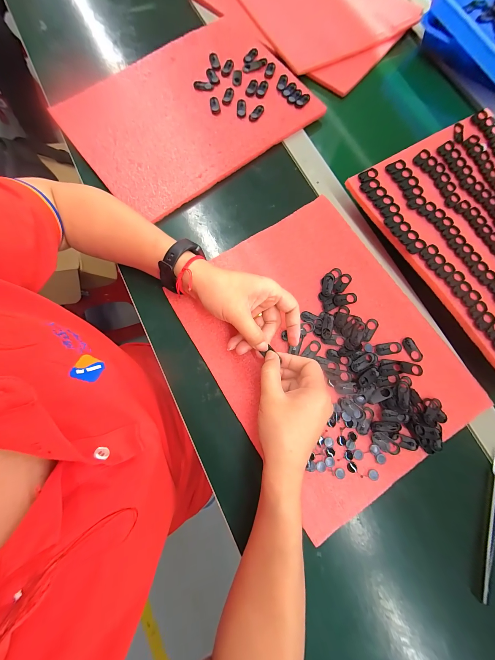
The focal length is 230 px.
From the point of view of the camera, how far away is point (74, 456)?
0.544ft

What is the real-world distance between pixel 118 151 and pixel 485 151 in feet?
1.76

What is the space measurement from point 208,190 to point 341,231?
0.20 metres

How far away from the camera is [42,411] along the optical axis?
14.9cm

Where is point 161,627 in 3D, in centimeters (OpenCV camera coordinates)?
(-12.3, 42.8, 33.6)

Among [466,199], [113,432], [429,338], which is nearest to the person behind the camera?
[113,432]

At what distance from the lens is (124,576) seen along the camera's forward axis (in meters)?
0.18

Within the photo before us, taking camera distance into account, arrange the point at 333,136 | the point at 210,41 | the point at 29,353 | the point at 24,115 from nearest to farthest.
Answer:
the point at 29,353
the point at 210,41
the point at 333,136
the point at 24,115

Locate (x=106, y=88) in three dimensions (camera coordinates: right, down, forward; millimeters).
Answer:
(-226, -388, 375)

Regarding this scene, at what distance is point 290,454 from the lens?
19.7cm

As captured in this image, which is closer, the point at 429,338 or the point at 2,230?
the point at 2,230

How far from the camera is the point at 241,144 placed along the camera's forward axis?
0.35m

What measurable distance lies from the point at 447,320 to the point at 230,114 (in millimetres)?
430

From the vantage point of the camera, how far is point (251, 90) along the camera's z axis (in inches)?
14.47

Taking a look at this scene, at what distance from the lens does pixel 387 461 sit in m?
0.26

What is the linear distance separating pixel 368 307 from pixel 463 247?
5.54 inches

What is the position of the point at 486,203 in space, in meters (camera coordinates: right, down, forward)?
(0.336, -0.177, 0.328)

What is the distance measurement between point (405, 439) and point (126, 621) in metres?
0.30

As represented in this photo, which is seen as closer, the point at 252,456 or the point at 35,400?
the point at 35,400

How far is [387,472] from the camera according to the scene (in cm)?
26.2

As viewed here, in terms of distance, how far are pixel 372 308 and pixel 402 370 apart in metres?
0.08

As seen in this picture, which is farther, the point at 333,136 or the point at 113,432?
the point at 333,136

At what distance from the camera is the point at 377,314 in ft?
0.98
